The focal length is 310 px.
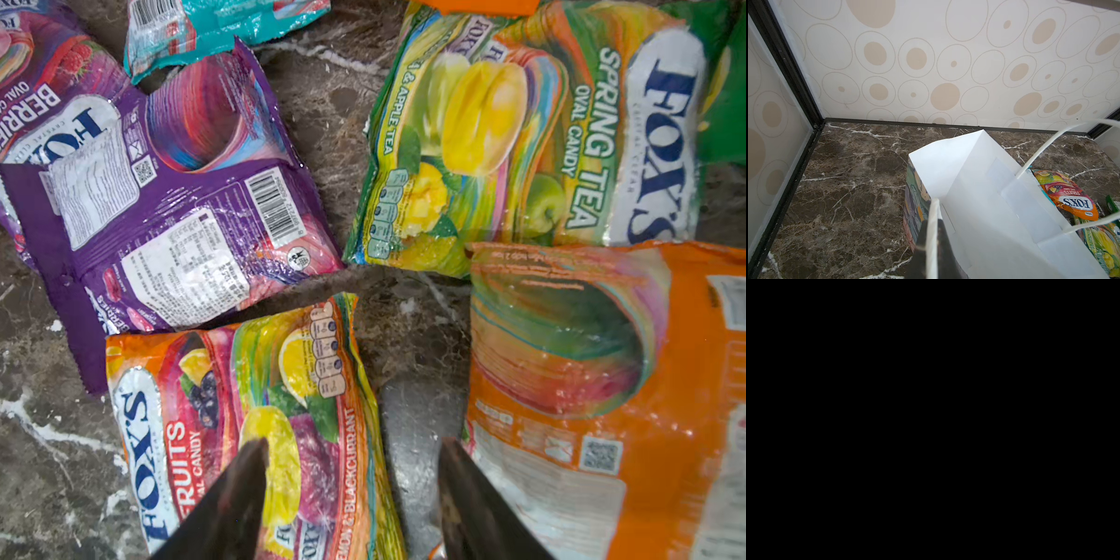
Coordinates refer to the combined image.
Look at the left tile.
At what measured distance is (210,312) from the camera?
0.164m

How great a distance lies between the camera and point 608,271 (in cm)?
11.6

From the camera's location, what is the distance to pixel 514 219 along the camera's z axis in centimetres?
13.5

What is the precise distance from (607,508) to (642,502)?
0.035 ft

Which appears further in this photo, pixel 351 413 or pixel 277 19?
pixel 277 19

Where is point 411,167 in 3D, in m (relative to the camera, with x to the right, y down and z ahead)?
(0.017, -0.048, 0.143)

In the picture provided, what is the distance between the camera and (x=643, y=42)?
13.7 cm

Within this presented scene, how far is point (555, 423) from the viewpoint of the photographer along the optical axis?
11.5cm

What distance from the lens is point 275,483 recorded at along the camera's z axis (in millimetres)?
139

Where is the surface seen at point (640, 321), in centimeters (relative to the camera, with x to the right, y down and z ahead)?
(8.8, 1.3, 11.0)

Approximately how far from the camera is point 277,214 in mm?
155

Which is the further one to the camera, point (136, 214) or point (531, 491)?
point (136, 214)

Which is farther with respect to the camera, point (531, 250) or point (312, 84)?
point (312, 84)

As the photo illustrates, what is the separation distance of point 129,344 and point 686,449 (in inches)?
9.58

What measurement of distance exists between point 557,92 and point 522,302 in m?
0.084

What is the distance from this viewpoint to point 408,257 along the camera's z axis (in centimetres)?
14.8

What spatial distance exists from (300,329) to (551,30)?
0.551 ft
